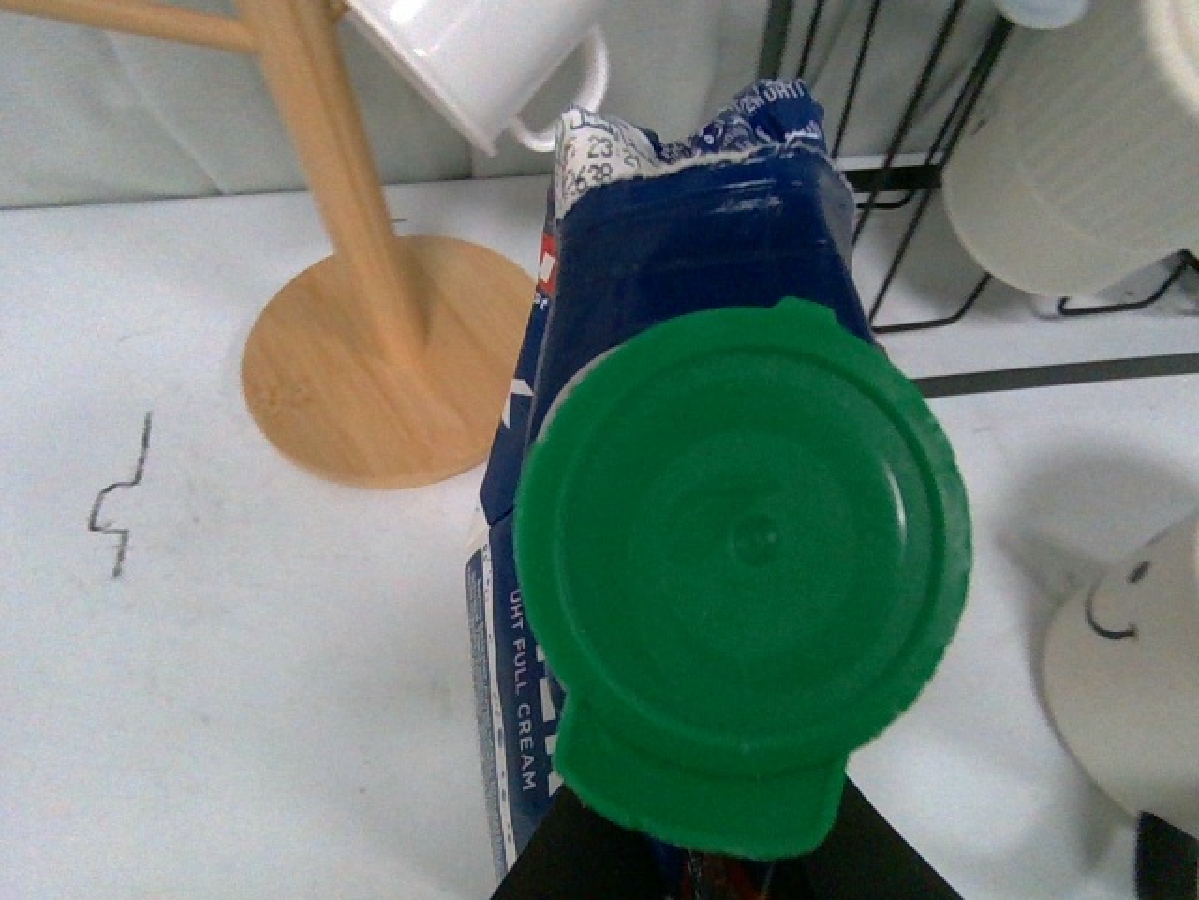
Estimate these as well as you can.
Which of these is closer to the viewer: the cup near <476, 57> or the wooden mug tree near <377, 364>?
The cup.
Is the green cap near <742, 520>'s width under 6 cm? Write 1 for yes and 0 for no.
1
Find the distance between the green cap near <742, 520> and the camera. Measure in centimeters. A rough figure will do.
Approx. 6 cm.
